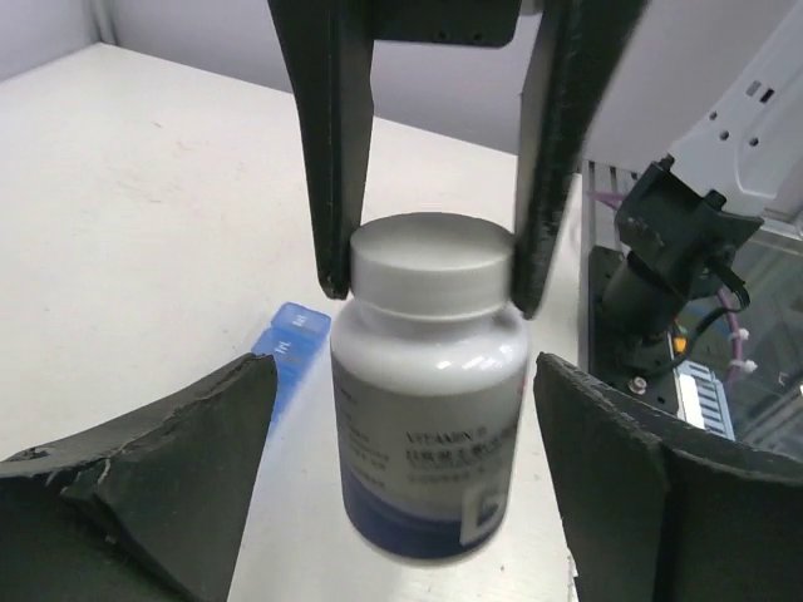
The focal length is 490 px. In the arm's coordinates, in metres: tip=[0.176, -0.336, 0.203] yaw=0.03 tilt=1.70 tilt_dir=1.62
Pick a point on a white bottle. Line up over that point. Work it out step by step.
White bottle: at (430, 339)
Where the gripper would land: (402, 365)
Offset right in the picture ≈ 0.001 m
Offset up in the picture ≈ -0.025 m (measured parallel to the ground, though from here the point appears above the landing spot)
Picture right, in the arm's axes = (cos(yaw), sin(yaw)) = (cos(0.03), sin(0.03)) = (1.000, 0.030)
Picture up, in the arm's axes = (-sin(yaw), cos(yaw)) = (-0.030, 1.000)
Move = offset right × picture right + offset up × picture up = 0.001 × (1.000, 0.030) + (-0.025) × (-0.030, 1.000) = (0.002, -0.025) m
New position = tip + move = (0.176, -0.336) + (0.002, -0.025) = (0.178, -0.361) m
Length of the move = √(0.002² + (-0.025)²) = 0.025 m
Already lined up (within 0.02 m)? 0.025 ≥ 0.02, so no
